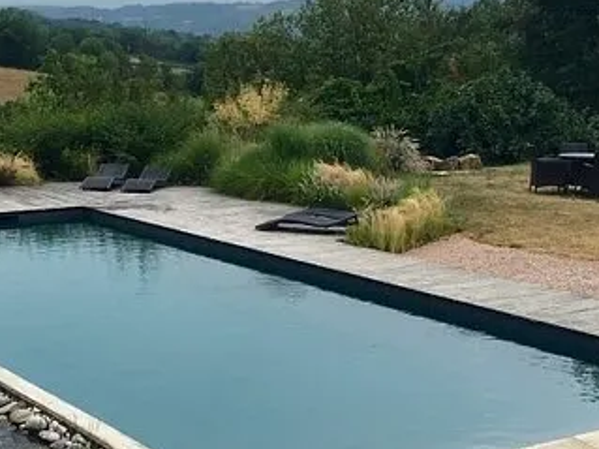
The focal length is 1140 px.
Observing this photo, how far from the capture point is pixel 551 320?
7662mm

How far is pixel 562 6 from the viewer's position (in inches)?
810

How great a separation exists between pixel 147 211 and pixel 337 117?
5770mm

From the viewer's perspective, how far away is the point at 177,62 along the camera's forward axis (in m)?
38.9

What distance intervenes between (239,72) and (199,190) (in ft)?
27.5

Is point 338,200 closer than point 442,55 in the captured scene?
Yes

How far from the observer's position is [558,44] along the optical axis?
2072 cm

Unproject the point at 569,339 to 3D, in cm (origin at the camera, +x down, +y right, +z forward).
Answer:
(72, 167, 749)

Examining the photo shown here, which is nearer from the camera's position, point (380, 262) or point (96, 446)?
point (96, 446)

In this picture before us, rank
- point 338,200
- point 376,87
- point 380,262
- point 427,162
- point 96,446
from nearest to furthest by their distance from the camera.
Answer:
point 96,446, point 380,262, point 338,200, point 427,162, point 376,87

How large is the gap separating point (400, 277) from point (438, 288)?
0.47 metres

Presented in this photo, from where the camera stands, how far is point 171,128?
49.8ft

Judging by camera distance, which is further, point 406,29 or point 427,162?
point 406,29

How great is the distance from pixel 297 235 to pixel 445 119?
22.9 feet

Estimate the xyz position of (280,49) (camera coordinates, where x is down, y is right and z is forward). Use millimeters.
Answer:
(-3307, -378, 21886)

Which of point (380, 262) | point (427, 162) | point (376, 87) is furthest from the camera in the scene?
point (376, 87)

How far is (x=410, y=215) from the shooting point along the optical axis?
10498 millimetres

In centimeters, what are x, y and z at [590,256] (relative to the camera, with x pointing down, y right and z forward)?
(26, 232, 969)

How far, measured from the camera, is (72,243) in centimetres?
1142

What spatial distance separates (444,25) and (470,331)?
17.1 meters

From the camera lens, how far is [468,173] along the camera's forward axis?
15589mm

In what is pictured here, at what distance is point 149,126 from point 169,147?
1.29ft

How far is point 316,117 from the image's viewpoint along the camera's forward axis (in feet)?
53.8
